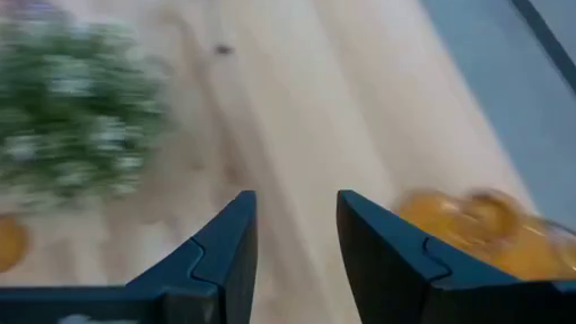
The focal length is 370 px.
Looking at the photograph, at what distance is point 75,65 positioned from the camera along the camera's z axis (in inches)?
10.85

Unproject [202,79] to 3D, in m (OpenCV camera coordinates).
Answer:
(-0.118, -0.114, 0.498)

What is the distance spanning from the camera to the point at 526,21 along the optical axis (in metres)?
1.56

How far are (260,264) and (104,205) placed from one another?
20.5 cm

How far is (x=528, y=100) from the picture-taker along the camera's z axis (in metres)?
1.46

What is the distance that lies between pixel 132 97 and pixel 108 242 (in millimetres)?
205

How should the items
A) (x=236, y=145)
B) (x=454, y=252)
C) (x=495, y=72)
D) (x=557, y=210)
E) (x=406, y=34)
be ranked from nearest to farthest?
(x=454, y=252)
(x=236, y=145)
(x=406, y=34)
(x=557, y=210)
(x=495, y=72)

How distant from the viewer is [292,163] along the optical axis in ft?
1.55

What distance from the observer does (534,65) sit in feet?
4.94

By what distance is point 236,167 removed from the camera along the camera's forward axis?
467mm

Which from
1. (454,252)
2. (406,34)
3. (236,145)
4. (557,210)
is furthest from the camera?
(557,210)

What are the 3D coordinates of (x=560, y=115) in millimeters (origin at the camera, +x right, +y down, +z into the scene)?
(1044, -178, 1448)

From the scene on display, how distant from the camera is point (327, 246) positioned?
1.464 feet

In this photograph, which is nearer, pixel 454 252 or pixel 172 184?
pixel 454 252

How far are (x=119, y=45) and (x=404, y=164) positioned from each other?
357mm

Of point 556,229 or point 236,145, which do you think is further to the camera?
point 236,145

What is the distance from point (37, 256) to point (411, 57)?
54.5 centimetres

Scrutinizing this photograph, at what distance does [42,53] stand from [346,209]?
28.5 centimetres

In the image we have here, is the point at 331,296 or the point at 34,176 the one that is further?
the point at 331,296

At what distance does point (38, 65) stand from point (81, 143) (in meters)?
0.07

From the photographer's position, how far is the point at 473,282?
0.06m

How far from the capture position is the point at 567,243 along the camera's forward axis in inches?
10.43

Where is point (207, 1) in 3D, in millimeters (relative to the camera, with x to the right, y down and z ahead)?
(-120, -238, 530)
